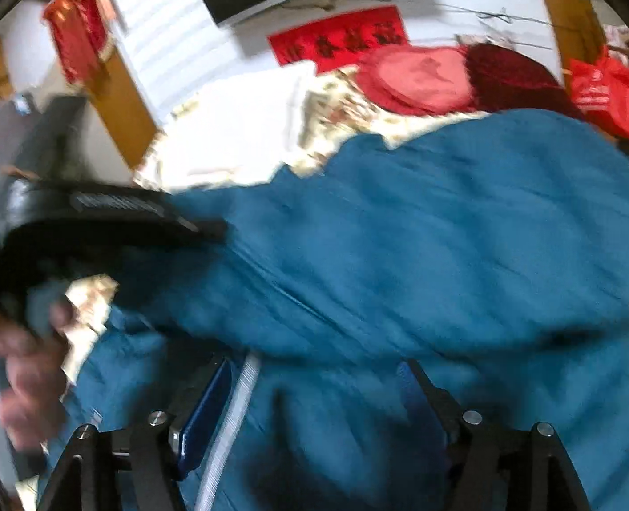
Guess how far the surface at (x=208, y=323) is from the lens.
16.9 centimeters
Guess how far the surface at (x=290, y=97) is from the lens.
66.7 centimeters
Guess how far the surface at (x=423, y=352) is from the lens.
12.8 centimeters
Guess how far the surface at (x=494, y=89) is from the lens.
61.0 centimeters
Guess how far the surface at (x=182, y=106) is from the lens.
87.4 centimeters
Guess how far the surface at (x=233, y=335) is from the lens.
16.4 centimeters
